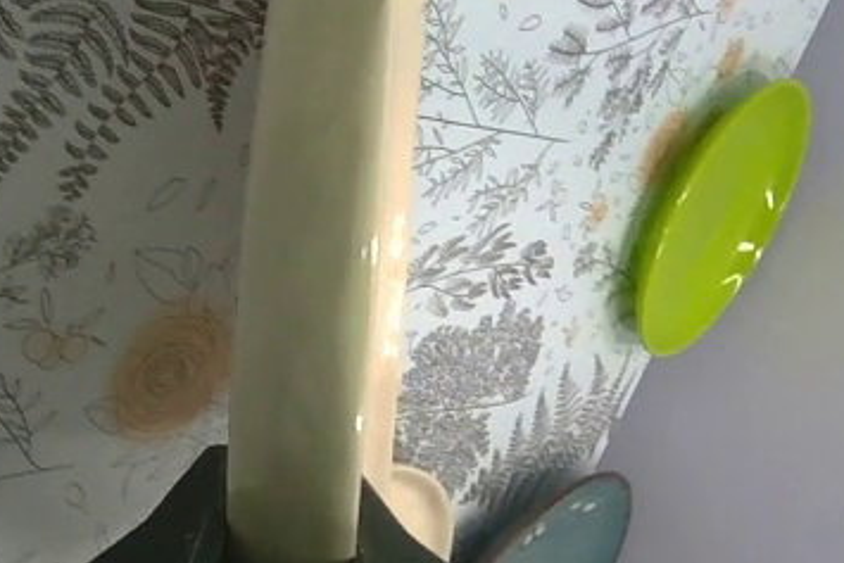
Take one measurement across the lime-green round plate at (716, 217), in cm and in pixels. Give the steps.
Physical span ≈ 14.4 cm
Edges: (645, 343), (792, 82)
Apparent span = sqrt((792 - 645)^2 + (343 - 82)^2) = 300 px
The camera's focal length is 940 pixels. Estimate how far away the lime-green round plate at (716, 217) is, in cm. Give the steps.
Distance from the camera = focal length * physical span / apparent span = 940 * 14.4 / 300 = 45.1 cm
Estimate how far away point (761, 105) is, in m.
0.444
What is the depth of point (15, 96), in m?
0.197
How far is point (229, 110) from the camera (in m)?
0.239
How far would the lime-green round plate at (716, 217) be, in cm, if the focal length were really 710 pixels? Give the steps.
Distance from the camera = focal length * physical span / apparent span = 710 * 14.4 / 300 = 34.1 cm
